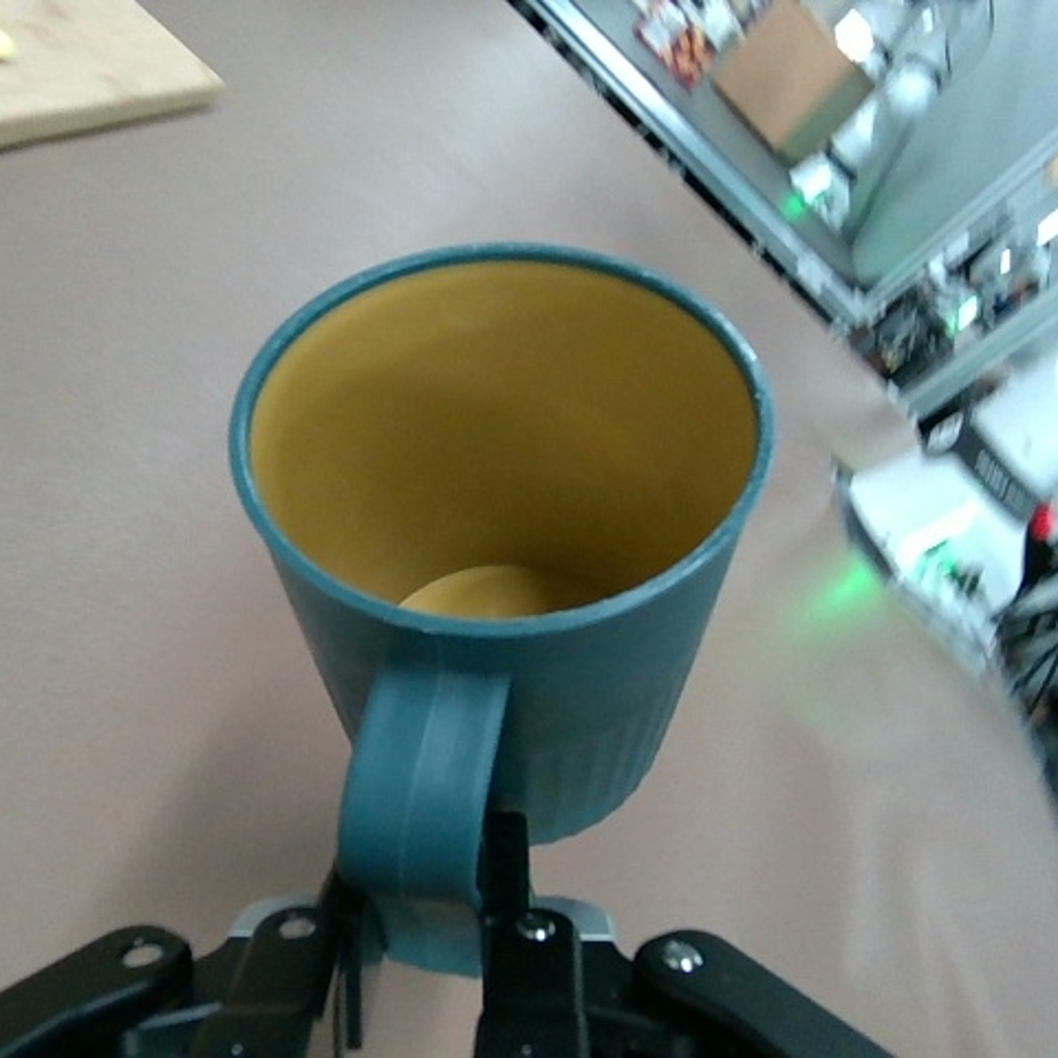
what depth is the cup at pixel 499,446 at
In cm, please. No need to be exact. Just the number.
17
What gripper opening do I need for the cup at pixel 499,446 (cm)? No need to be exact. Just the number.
6
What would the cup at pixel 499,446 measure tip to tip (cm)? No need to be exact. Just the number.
10
